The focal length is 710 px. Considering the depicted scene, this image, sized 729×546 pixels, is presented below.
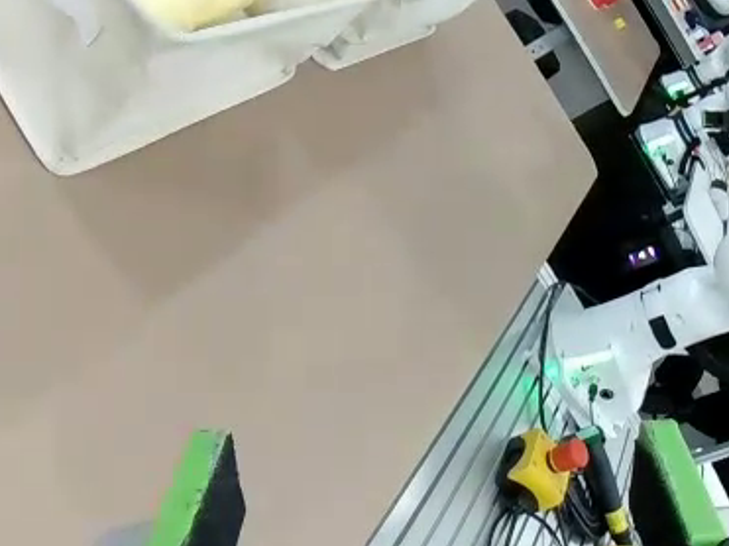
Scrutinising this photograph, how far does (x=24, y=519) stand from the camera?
316 mm

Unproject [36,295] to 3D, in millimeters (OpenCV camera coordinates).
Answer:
(-184, 14, 371)

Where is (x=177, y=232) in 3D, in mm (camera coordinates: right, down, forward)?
(-124, -26, 461)

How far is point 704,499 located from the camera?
4.14 inches

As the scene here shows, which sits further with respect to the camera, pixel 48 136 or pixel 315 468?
pixel 315 468

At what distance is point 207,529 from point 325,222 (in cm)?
46.7

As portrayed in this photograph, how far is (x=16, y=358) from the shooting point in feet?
1.144

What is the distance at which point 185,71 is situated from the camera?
15.40 inches

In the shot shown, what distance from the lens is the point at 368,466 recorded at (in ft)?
1.655

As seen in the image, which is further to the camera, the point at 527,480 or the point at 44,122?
the point at 527,480

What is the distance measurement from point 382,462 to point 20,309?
0.279 meters

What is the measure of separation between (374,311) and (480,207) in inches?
9.99

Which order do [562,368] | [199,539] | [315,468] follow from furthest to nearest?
[562,368] → [315,468] → [199,539]

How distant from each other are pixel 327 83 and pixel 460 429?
434mm

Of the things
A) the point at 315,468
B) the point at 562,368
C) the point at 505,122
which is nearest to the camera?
the point at 315,468

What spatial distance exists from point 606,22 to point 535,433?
177.0 centimetres

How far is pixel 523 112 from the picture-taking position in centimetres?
98.5

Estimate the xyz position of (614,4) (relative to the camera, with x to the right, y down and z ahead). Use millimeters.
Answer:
(904, -985, 2372)

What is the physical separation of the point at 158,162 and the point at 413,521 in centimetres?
45.5

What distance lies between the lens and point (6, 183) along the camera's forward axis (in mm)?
380

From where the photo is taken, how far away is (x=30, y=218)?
38.4 centimetres

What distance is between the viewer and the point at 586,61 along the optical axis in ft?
6.788

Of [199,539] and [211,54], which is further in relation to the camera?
[211,54]
